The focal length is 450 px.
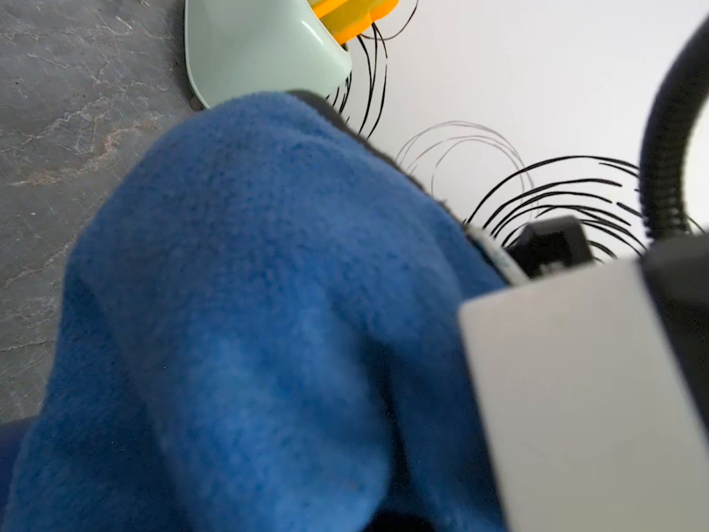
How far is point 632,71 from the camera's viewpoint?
574 mm

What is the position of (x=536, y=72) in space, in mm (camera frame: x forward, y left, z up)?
(606, -232, 238)

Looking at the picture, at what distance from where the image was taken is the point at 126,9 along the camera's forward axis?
0.458 m

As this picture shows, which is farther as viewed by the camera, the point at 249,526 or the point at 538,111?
the point at 538,111

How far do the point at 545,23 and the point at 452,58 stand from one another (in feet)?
0.385

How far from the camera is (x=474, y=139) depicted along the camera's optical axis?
64.7cm

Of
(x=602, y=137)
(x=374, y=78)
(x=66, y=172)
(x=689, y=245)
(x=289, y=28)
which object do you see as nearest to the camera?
(x=689, y=245)

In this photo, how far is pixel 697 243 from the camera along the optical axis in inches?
1.99

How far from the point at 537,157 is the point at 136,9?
528 mm

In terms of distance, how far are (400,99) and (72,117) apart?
1.507 feet

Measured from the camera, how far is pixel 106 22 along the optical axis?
0.420 m

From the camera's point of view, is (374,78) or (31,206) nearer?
(31,206)

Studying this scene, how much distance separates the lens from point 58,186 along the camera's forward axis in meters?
0.303

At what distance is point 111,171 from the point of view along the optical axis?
0.352 m

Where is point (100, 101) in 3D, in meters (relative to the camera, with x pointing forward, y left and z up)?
(0.371, 0.227, 0.136)

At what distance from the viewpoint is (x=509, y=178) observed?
25.24 inches

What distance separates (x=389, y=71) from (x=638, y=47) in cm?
30.6
